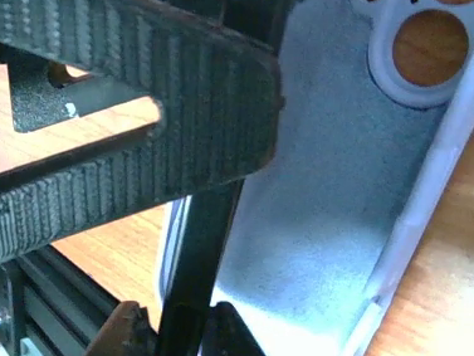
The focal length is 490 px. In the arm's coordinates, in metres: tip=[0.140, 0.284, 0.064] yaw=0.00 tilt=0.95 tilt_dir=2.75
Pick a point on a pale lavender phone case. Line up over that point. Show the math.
Pale lavender phone case: at (342, 155)
Going straight down, the gripper lands at: (346, 255)
Error right in the picture ≈ -0.003 m
Error up in the picture ≈ 0.026 m
Picture right, in the arm's axes = (cos(yaw), sin(yaw)) = (cos(0.00), sin(0.00)) = (1.000, 0.000)
Picture up, in the arm's axes = (-sin(yaw), cos(yaw)) = (0.000, 1.000)
Move = error right * picture right + error up * picture up = -0.003 * (1.000, 0.000) + 0.026 * (0.000, 1.000) = (-0.003, 0.026) m
Target = tip + move = (0.140, 0.284) + (-0.003, 0.026) = (0.137, 0.310) m
Distance to move = sqrt((-0.003)^2 + 0.026^2) = 0.026 m
Already lined up (within 0.02 m)? 0.026 >= 0.02, so no
